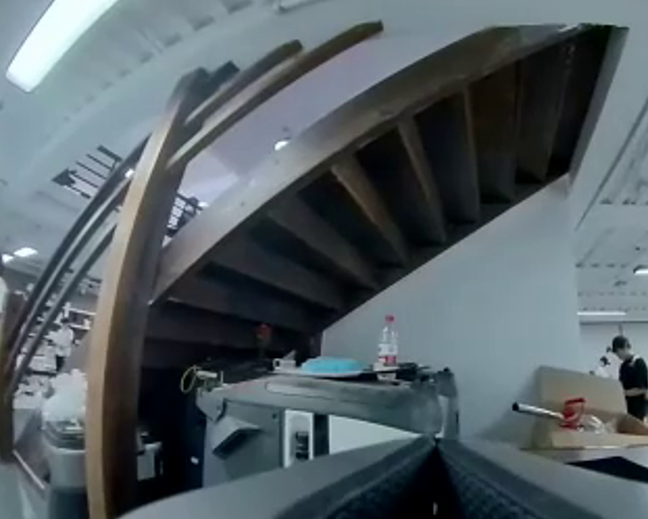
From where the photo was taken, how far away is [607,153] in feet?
4.212

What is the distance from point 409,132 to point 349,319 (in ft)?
4.491

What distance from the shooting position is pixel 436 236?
188.8 centimetres

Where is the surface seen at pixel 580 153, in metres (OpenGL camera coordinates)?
(1.489, 0.705, -1.450)

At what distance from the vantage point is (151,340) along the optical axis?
1562mm

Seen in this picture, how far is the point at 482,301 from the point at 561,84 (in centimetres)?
133.7

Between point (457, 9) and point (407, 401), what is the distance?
52.57 inches

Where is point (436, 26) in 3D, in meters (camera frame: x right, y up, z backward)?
(0.363, 0.913, -1.023)

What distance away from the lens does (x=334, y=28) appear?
115.6cm

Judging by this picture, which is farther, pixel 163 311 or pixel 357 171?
pixel 163 311

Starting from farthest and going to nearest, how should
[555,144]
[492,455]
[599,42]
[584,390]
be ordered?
1. [555,144]
2. [584,390]
3. [599,42]
4. [492,455]

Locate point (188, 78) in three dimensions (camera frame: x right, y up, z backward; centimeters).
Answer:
(-68.8, 85.6, -147.0)

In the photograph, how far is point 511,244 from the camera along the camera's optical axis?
1828 mm

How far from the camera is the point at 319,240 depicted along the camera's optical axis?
1.477 metres

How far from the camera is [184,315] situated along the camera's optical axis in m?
1.569

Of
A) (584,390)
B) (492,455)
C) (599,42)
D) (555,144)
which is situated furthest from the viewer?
(555,144)

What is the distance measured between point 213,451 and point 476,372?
1566 millimetres

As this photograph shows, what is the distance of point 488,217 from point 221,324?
5.791 feet

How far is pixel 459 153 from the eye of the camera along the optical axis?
132.6cm

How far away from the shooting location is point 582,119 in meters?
1.328

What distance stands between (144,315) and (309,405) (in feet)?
2.780

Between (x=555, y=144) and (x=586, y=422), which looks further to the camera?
(x=555, y=144)

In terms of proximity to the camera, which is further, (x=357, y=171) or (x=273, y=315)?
(x=273, y=315)
